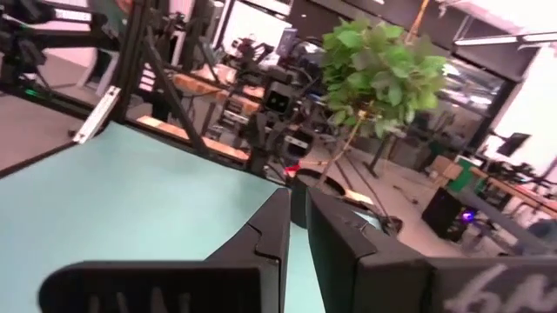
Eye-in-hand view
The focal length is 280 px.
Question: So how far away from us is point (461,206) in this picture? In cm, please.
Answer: approximately 301.6 centimeters

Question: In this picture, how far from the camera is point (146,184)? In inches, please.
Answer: approximately 20.3 inches

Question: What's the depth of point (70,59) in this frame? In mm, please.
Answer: approximately 3638 millimeters

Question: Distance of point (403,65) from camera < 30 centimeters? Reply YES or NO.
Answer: NO

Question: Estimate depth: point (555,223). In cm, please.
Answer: approximately 268.4 centimeters

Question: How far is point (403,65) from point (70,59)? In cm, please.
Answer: approximately 445.0 centimeters

